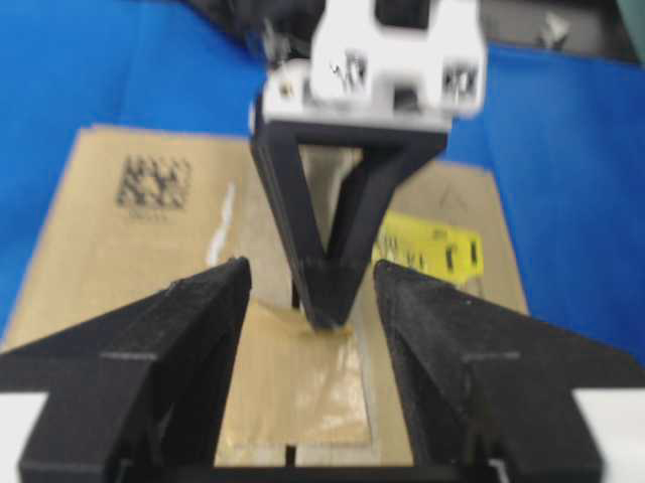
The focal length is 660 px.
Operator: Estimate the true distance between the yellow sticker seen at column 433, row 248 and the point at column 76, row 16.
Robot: Approx. 411 mm
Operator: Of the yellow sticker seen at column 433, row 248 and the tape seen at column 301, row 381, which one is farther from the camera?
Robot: The yellow sticker
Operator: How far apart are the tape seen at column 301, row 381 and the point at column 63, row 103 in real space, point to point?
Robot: Approx. 340 mm
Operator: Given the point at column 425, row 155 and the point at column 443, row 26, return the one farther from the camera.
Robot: The point at column 425, row 155
